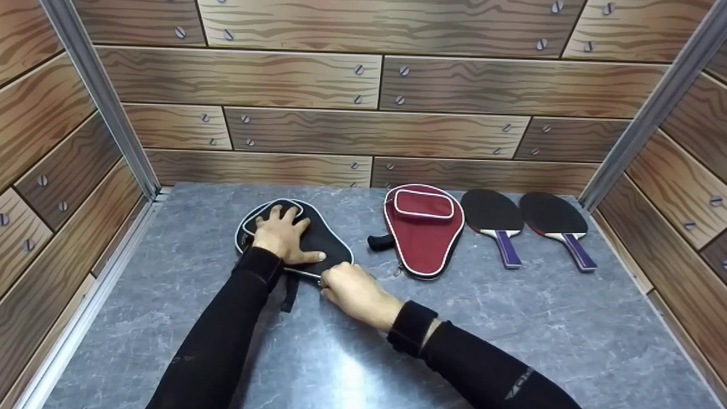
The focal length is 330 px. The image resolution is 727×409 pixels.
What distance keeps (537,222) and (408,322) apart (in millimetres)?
501

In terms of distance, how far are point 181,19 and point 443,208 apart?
672mm

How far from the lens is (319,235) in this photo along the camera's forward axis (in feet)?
2.395

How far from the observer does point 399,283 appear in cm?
70.1

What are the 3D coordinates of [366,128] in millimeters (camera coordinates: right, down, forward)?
(8, -178, 778)

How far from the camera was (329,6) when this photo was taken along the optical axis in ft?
1.965

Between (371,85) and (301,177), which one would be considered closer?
(371,85)

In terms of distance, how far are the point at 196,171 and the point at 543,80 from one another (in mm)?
855

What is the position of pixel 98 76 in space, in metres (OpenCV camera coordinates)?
(-0.549, -0.265, 0.654)

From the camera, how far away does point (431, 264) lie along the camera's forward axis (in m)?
0.721

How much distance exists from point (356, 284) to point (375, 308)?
2.01 inches

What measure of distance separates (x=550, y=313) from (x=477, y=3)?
60.9 cm

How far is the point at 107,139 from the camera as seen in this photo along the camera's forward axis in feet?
2.408

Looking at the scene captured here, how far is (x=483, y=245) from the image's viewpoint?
789 mm

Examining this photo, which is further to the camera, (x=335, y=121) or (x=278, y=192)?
(x=278, y=192)

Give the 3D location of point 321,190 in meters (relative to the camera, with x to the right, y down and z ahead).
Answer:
(-0.114, -0.038, 0.887)

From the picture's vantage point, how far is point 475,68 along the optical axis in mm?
691

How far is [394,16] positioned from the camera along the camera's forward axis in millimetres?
613

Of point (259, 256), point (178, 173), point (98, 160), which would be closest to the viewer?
point (259, 256)

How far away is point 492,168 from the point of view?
0.881m

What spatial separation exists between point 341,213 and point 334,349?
332 millimetres

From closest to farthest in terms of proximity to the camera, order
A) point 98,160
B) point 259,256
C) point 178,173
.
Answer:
1. point 259,256
2. point 98,160
3. point 178,173

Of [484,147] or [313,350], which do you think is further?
[484,147]
